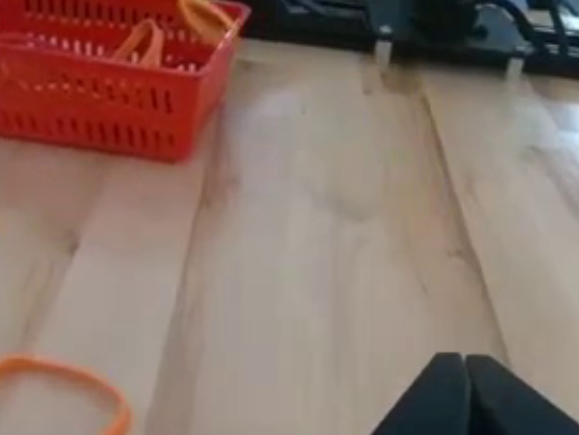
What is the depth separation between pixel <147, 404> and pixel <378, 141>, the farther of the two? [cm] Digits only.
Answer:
18.1
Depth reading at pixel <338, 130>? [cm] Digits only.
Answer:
43.4
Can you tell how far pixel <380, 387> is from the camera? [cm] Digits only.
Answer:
26.0
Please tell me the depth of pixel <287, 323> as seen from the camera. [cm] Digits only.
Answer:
28.5
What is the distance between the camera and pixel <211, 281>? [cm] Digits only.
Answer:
30.6
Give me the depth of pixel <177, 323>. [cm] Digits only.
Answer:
28.2
